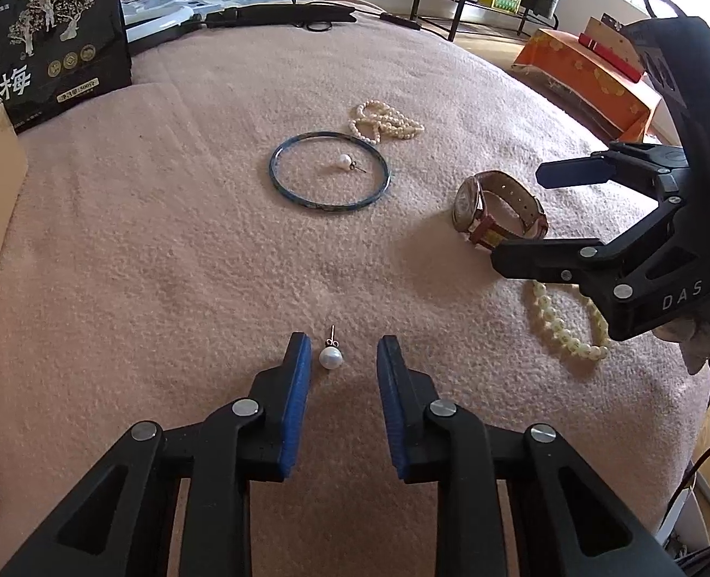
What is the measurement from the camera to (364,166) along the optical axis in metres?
0.193

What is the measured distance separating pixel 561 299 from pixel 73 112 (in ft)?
1.365

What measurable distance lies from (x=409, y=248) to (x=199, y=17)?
442 mm

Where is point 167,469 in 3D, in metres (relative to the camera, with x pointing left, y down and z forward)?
(0.044, 0.045, 0.063)

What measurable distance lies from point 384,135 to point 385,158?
27 millimetres

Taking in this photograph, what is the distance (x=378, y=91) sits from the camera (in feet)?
0.824

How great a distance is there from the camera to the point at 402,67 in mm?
296

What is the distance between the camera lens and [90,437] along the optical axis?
3.68 inches

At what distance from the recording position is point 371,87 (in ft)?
0.833

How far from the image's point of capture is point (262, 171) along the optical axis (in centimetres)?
17.9

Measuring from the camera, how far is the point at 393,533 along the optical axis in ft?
0.326

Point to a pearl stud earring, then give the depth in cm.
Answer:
[330,358], 12.8 cm

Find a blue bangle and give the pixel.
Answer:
(330, 178)

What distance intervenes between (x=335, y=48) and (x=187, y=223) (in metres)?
0.289

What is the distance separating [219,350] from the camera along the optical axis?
12.5 cm

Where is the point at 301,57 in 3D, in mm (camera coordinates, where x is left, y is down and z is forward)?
(53, -234, 281)

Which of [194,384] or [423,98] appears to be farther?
[423,98]

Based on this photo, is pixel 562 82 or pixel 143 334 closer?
pixel 143 334

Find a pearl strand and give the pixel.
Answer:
(386, 122)

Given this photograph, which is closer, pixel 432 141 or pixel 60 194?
pixel 60 194

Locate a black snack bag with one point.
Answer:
(34, 67)
